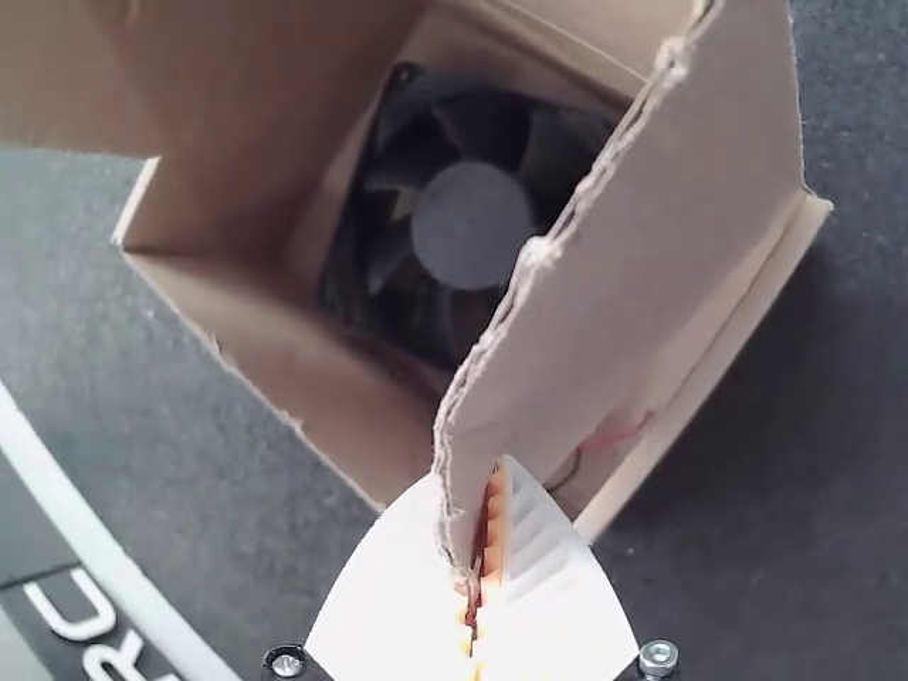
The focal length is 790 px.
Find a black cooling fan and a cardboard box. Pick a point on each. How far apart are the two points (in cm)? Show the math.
Black cooling fan: pixel (471, 163), depth: about 24.5 cm
Cardboard box: pixel (224, 178), depth: about 25.5 cm
Difference in the image plane: about 8.6 cm
Depth difference = 25.5 - 24.5 = 1.0 cm
Straight-line distance = sqrt(difference in the image plane^2 + depth difference^2) = sqrt(8.6^2 + 1.0^2) = 8.7 cm
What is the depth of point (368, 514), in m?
0.302
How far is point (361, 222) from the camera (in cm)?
26.5
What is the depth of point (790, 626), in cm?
23.6
